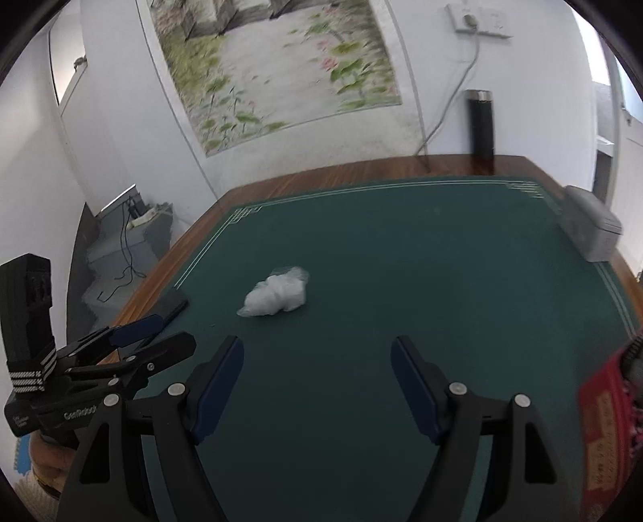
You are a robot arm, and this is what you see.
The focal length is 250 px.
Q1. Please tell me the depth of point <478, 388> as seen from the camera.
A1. 12.2 centimeters

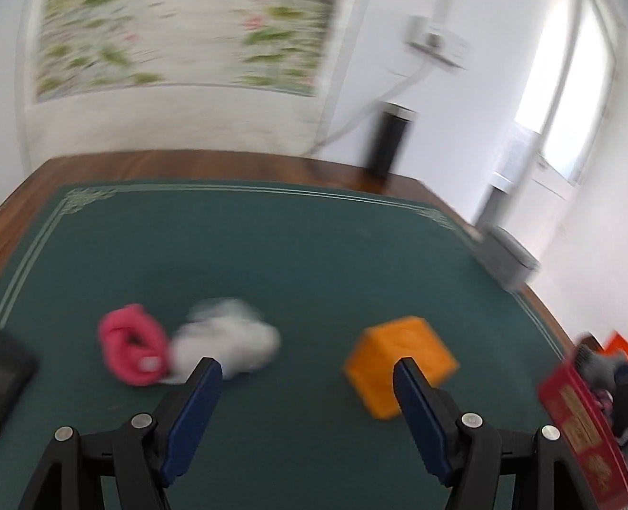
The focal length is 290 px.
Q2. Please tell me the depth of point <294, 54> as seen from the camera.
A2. 52.1 centimeters

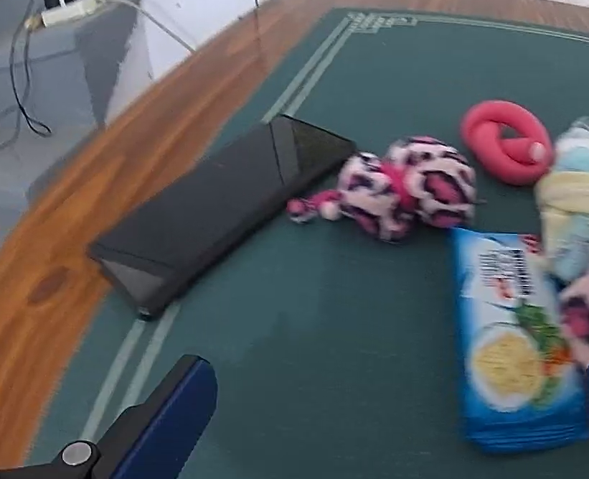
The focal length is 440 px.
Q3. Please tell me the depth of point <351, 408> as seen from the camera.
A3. 16.4 centimeters

